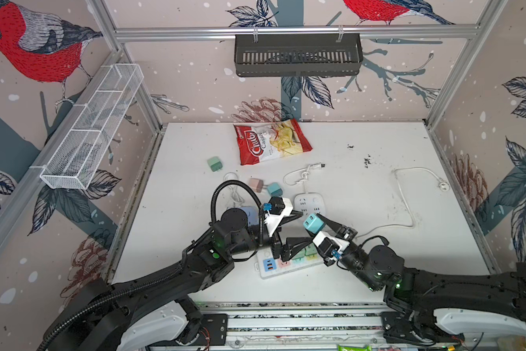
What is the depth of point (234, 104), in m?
1.214
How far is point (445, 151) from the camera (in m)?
1.179
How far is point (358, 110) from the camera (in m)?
1.227
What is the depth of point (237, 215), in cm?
61.2
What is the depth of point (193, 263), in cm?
57.9
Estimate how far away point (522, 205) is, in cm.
78.4
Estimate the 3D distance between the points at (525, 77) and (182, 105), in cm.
115.1
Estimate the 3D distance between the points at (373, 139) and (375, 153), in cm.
6.5
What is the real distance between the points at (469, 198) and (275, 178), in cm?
69.9
